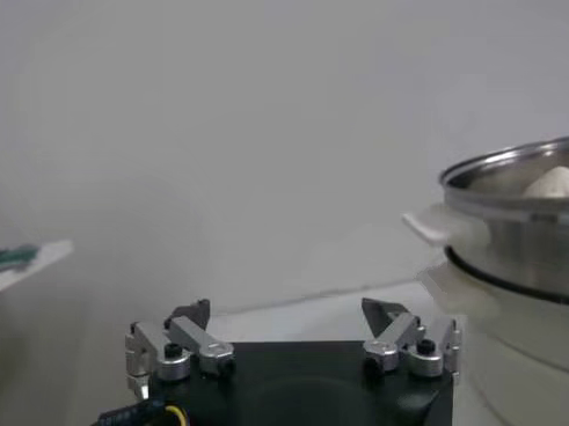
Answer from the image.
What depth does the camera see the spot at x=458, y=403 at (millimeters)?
384
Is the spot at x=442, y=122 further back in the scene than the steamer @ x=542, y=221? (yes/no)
Yes.
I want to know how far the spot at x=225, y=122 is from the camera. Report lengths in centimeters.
62.5
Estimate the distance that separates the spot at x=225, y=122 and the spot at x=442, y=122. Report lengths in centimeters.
34.6
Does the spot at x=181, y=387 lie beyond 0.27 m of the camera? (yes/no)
No.
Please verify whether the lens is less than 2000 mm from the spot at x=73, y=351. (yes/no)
Yes.
